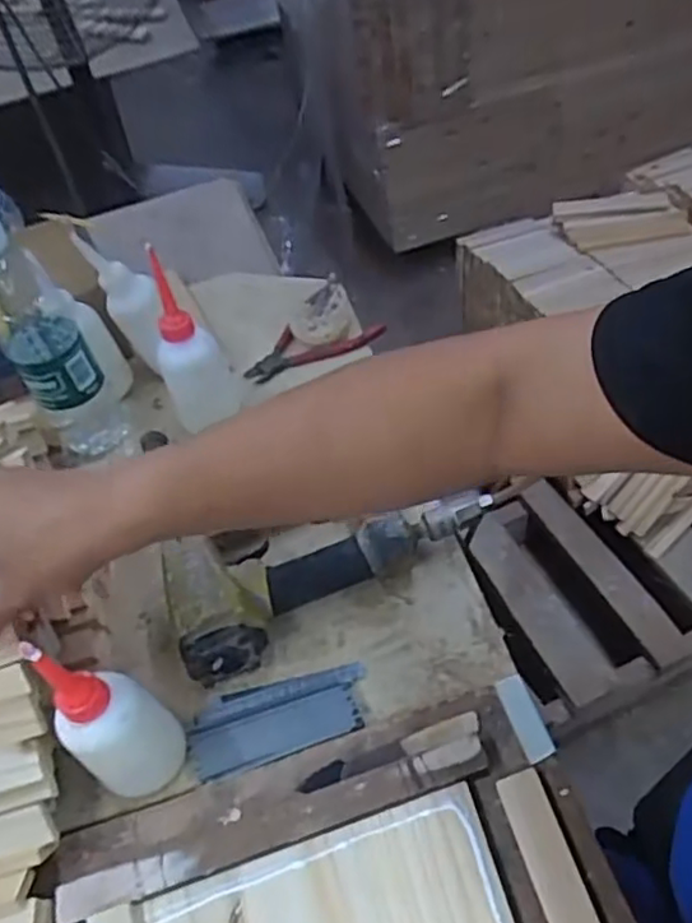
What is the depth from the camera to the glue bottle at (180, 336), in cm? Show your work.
Edges: (147, 243), (233, 416)
Real size across the line of sight ≈ 17.5 cm
Apparent size = sqrt((233 - 147)^2 + (416 - 243)^2) = 193 px
Focal length ≈ 760 px
Depth = focal length * real size / apparent size = 760 * 17.5 / 193 = 68.9 cm
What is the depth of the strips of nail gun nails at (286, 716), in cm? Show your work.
Edges: (189, 747), (357, 695)
Real size across the line of sight ≈ 12.7 cm
Apparent size = sqrt((357 - 189)^2 + (747 - 695)^2) = 176 px
Depth = focal length * real size / apparent size = 760 * 12.7 / 176 = 54.8 cm
